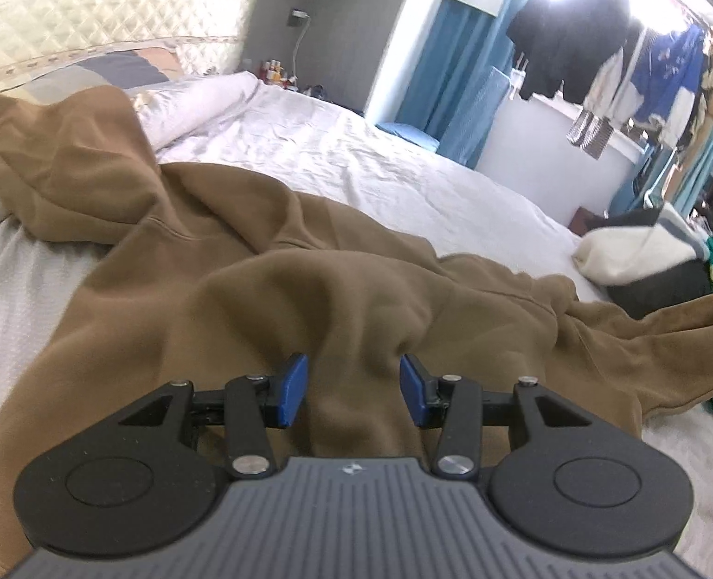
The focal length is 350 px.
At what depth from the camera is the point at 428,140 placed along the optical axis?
185.2cm

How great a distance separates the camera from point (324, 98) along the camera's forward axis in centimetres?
142.6

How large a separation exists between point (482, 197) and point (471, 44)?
5.732 feet

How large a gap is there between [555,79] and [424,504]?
5.447ft

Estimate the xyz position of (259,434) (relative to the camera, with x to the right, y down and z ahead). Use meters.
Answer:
(-0.022, 0.033, 0.072)

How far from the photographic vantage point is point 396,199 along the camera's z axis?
60.4 centimetres

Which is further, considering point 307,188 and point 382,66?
point 382,66

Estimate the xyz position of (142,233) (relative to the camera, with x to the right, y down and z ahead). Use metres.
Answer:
(-0.176, -0.045, 0.246)

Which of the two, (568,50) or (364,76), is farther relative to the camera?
(364,76)

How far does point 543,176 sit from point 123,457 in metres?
2.610

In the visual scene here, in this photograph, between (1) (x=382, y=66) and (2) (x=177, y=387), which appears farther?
(1) (x=382, y=66)

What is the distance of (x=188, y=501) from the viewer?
50mm

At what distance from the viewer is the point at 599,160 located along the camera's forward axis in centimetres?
189.5

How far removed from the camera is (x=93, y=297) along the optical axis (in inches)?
8.04

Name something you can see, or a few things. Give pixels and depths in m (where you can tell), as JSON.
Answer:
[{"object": "white bed", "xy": [356, 146], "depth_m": 0.734}, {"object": "large brown sweatshirt", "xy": [308, 277]}]

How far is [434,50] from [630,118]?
4.292ft

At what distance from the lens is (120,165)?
0.259 m

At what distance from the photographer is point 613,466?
0.169 ft
